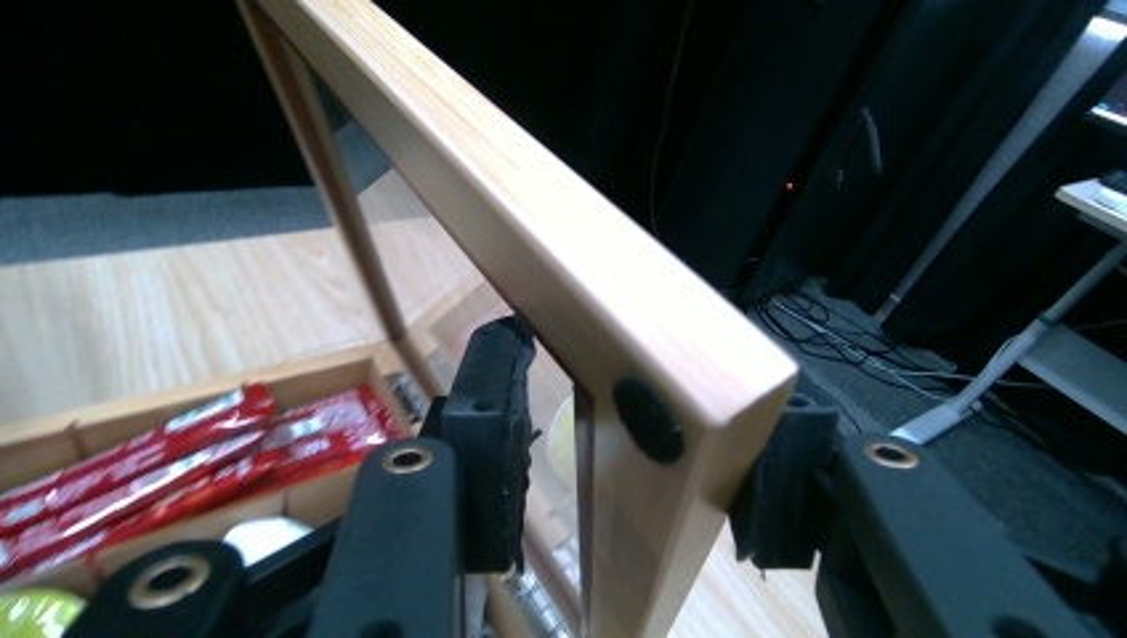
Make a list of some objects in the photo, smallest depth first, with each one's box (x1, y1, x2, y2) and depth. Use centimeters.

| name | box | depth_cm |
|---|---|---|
| red snack packet | [0, 431, 263, 580] | 23.1 |
| white round object | [223, 516, 311, 566] | 23.9 |
| red snack packet | [0, 383, 276, 537] | 28.8 |
| white desk | [893, 181, 1127, 444] | 158.3 |
| black cable | [970, 393, 1053, 455] | 182.9 |

